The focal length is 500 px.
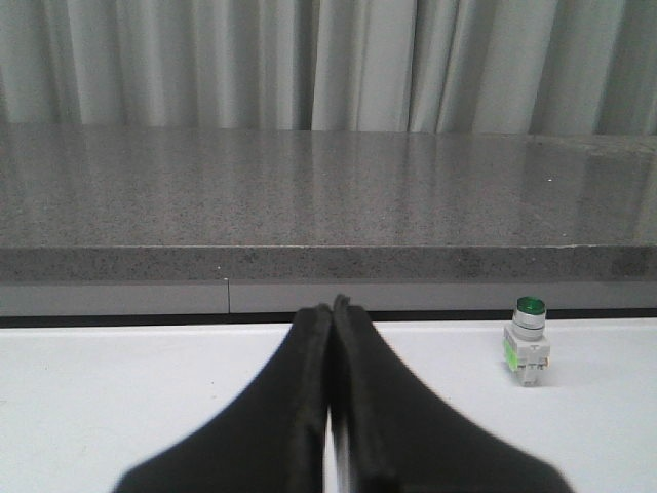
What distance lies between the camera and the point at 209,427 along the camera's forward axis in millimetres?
68

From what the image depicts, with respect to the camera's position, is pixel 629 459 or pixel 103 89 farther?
pixel 103 89

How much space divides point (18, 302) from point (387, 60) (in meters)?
0.827

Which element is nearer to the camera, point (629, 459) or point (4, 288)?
point (629, 459)

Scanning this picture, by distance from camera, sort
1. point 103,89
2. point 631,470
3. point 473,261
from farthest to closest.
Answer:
1. point 103,89
2. point 473,261
3. point 631,470

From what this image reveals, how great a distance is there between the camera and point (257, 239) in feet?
1.772

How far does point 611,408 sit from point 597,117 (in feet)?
3.031

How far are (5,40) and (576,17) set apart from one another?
1.213m

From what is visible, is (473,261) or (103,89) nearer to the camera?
(473,261)

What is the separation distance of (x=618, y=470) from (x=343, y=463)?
398 millimetres

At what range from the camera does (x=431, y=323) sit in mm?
570

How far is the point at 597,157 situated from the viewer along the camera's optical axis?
946 millimetres

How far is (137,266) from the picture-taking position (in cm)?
52.1

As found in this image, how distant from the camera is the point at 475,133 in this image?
1.172m

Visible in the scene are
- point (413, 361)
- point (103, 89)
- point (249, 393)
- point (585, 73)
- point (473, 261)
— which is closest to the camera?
point (249, 393)

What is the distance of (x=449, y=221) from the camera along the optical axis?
609mm

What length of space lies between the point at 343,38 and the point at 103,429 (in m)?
0.893

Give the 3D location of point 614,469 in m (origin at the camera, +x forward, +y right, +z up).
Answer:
(0.385, 0.217, -0.187)

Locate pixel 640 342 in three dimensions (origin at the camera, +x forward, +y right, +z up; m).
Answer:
(0.544, 0.333, -0.127)

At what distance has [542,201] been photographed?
2.253 ft

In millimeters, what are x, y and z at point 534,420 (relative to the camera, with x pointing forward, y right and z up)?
(432, 174, -167)

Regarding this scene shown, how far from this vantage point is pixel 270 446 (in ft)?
0.207
